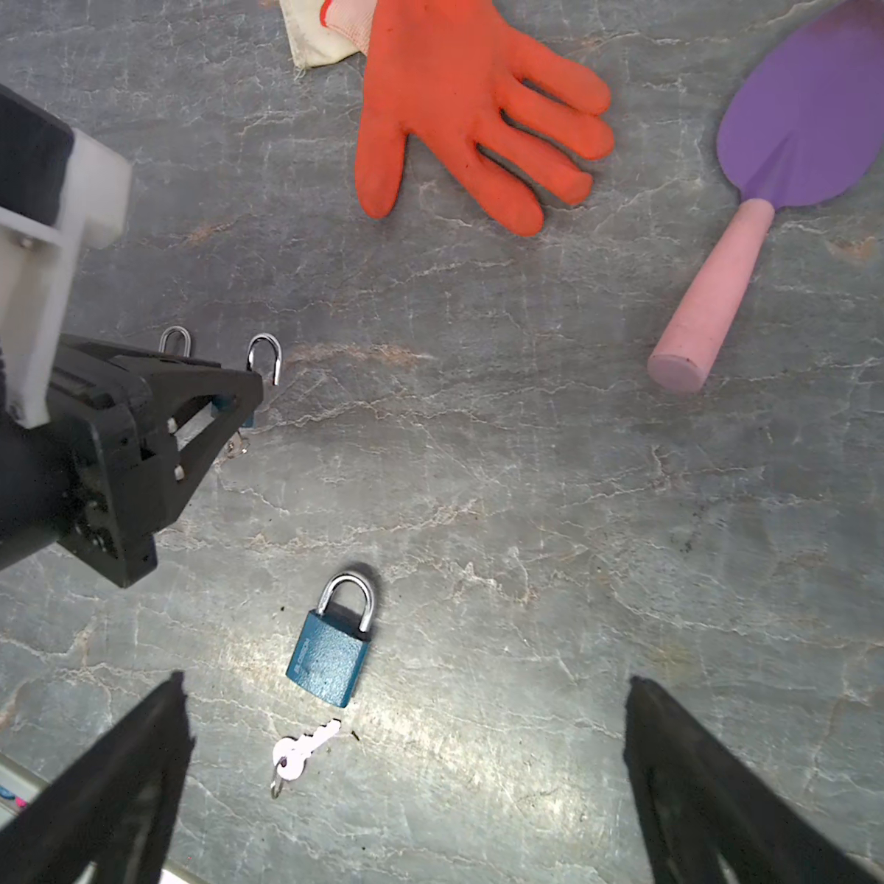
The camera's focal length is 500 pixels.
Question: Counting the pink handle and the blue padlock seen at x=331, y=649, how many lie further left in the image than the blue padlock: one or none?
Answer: none

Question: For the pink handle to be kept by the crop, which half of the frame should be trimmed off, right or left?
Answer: left

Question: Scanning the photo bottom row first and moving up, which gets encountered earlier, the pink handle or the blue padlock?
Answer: the blue padlock

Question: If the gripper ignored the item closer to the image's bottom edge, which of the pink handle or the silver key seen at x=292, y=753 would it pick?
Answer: the pink handle

